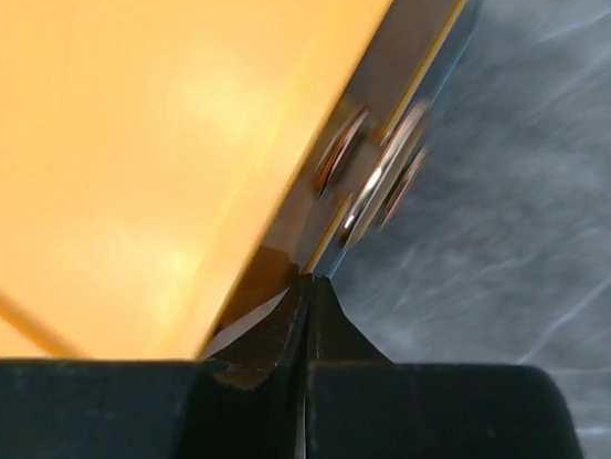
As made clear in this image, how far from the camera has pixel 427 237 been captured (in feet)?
0.71

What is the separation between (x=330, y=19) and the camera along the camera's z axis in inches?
3.81

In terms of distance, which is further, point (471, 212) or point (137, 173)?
point (471, 212)

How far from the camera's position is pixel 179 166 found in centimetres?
11.2

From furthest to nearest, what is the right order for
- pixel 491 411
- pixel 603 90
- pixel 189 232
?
pixel 603 90 > pixel 189 232 > pixel 491 411

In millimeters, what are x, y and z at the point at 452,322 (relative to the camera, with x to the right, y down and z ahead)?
(74, 47, 214)

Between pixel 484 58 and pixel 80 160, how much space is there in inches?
7.10

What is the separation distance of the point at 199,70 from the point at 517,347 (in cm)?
18.9

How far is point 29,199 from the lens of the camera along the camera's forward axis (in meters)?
0.13

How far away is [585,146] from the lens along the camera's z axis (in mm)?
193

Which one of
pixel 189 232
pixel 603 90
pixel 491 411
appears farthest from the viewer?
pixel 603 90

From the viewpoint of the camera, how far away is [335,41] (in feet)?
0.32

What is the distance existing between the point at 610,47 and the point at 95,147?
0.22m

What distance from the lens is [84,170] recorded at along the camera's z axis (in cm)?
12.4

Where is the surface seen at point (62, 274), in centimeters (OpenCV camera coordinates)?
(-7.0, 1.3, 12.8)

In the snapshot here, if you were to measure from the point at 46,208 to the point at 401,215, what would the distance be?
0.500 feet

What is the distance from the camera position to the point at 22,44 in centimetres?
13.2

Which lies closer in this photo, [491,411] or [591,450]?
[491,411]

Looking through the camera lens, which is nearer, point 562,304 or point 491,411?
point 491,411

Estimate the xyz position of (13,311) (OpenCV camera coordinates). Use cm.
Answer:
(-8.8, 2.5, 13.5)

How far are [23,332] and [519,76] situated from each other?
0.22 m

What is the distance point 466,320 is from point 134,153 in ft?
0.56

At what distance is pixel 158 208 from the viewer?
11.5 cm
